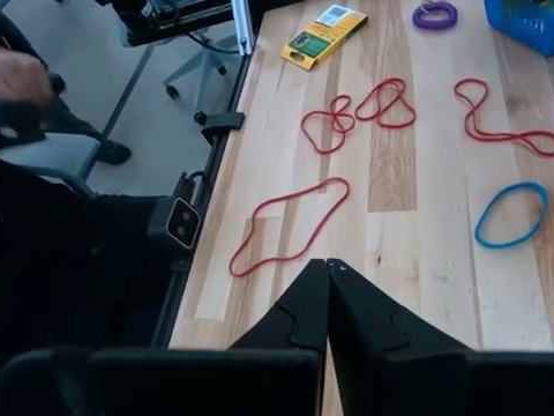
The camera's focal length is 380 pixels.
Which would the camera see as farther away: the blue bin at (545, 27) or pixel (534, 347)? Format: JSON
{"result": "blue bin at (545, 27)"}
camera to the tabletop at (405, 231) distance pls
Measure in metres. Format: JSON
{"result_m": 0.336}
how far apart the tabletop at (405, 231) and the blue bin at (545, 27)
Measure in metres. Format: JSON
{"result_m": 0.246}
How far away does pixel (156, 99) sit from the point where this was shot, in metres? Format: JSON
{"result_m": 2.238}
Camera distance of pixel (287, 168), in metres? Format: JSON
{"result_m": 0.429}
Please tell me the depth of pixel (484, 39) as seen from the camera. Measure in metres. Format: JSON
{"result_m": 0.423}
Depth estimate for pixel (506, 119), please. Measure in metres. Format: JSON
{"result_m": 0.358}
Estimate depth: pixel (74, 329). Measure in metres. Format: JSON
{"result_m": 0.675}
